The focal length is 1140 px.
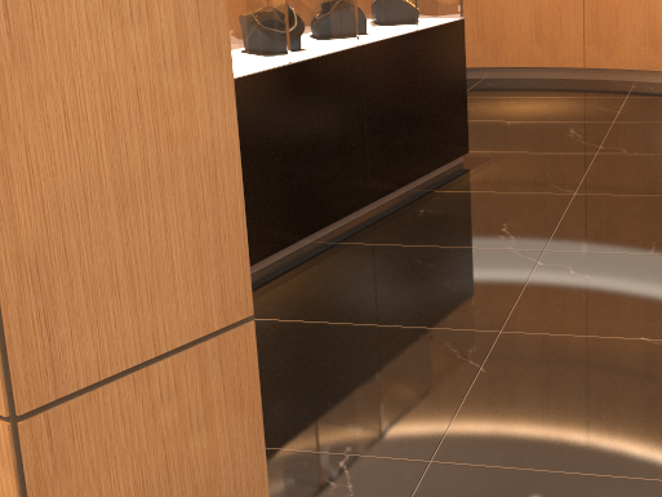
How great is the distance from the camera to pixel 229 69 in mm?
1566

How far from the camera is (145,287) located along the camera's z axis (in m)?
1.51

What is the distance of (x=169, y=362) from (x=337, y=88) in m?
3.92

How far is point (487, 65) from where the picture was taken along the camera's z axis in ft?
32.2

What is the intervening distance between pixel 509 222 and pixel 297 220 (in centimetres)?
104

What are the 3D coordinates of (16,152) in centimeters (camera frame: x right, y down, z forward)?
(-36, -11, 134)

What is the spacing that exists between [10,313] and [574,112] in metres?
7.14

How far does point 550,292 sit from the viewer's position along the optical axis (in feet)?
14.6

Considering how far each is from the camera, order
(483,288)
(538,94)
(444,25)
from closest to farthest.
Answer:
1. (483,288)
2. (444,25)
3. (538,94)

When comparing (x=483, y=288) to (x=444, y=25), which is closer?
(x=483, y=288)

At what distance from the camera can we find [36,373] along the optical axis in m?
1.40

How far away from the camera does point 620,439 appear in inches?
127

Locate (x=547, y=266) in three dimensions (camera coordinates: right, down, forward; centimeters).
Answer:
(91, 8, 477)

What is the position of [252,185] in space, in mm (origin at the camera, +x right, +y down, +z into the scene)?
(-326, -266, 4834)

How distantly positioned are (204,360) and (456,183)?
188 inches

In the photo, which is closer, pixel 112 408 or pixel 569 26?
pixel 112 408

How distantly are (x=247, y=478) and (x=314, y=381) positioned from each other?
2.09 meters

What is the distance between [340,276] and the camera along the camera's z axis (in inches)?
190

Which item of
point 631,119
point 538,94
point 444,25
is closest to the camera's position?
point 444,25

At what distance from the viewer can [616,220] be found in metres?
5.38

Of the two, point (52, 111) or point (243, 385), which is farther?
point (243, 385)

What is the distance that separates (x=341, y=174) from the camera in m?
5.47

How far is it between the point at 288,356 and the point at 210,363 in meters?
2.41
